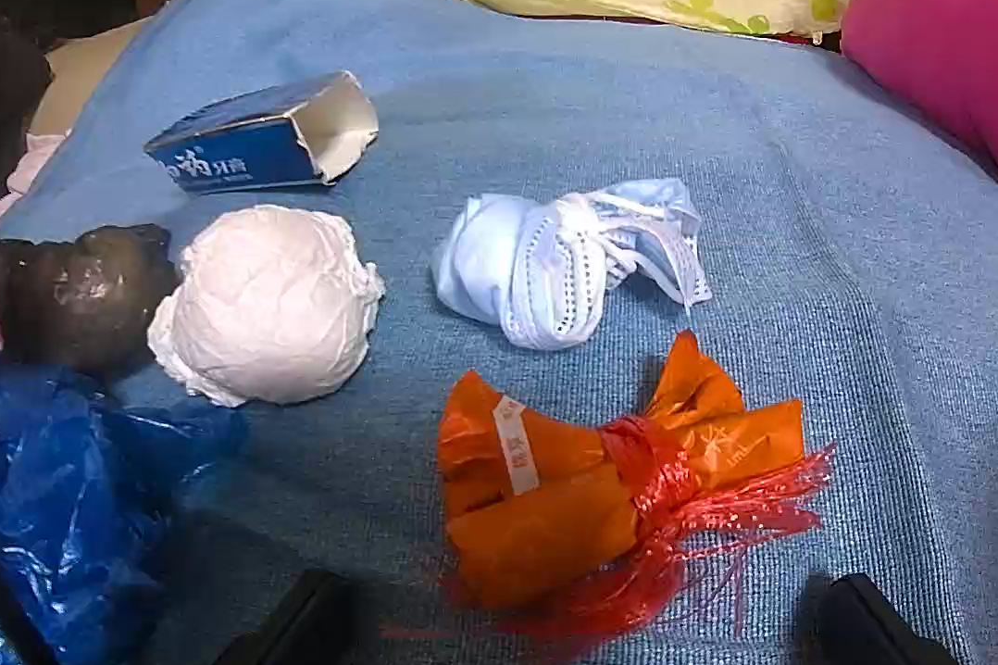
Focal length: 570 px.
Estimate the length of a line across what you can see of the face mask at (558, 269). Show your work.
Physical size ≈ 7.2 cm
Edges: (433, 281), (698, 256)
Size in pixels = √((698 - 433)² + (281 - 256)²) = 266 px
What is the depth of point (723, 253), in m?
0.17
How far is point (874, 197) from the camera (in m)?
0.21
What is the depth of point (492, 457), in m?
0.11
